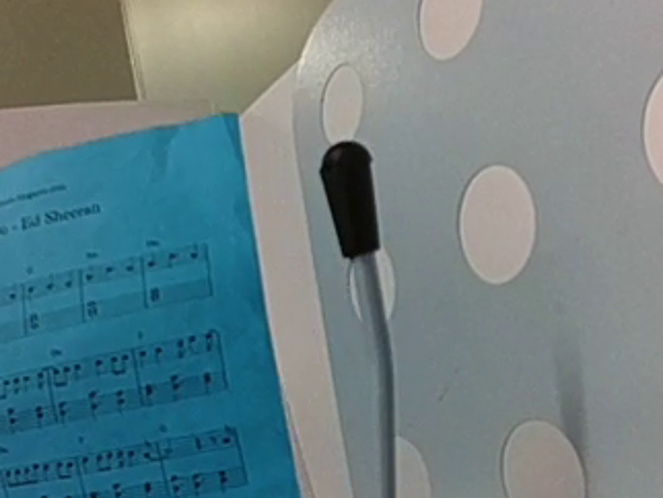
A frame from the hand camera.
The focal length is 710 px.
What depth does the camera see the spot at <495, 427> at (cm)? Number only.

12.1

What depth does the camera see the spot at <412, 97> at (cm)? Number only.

14.3

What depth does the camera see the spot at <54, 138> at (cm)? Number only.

70.1

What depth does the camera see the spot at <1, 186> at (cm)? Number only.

28.0

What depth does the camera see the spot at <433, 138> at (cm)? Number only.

13.7

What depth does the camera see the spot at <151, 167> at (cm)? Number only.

27.5

